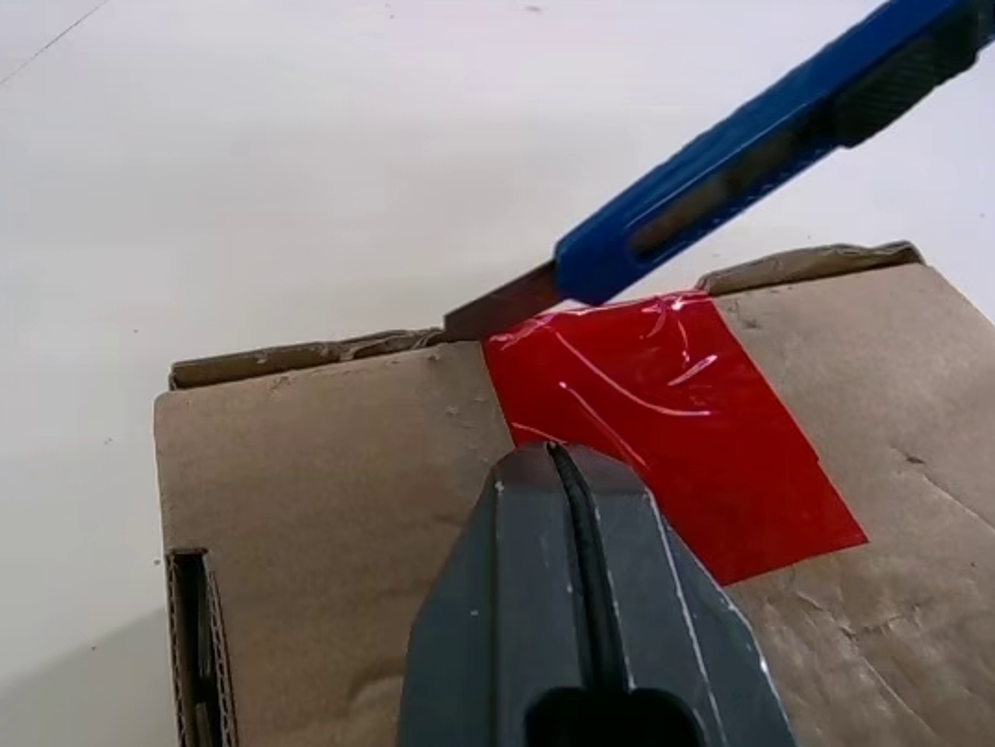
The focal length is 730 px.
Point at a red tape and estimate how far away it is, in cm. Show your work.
Position in the image: (671, 430)
Edges: (573, 310), (753, 573)
Size in the image = √((753 − 573)² + (573 − 310)²) = 319 px
True size ≈ 5.0 cm
Distance from the camera = focal length × true size / size in the image = 730 × 5.0 / 319 = 11.4 cm
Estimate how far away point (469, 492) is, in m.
0.106
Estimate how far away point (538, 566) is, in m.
0.063
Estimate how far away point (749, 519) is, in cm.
10.8
